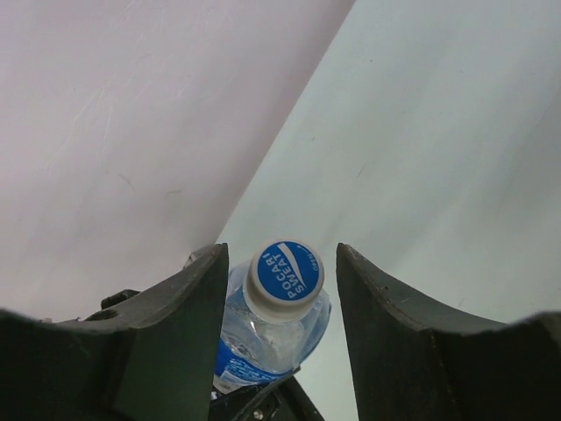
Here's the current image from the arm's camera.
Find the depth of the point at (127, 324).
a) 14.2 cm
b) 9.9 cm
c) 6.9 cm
c) 6.9 cm
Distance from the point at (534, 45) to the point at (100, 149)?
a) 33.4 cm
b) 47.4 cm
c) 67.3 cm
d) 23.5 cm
c) 67.3 cm
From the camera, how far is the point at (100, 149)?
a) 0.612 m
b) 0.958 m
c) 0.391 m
a) 0.612 m
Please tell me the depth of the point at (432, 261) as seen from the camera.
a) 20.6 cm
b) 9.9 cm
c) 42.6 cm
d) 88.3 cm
c) 42.6 cm
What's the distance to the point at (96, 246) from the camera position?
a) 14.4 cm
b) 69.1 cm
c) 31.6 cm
b) 69.1 cm
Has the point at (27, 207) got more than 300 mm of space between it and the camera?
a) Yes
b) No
a) Yes
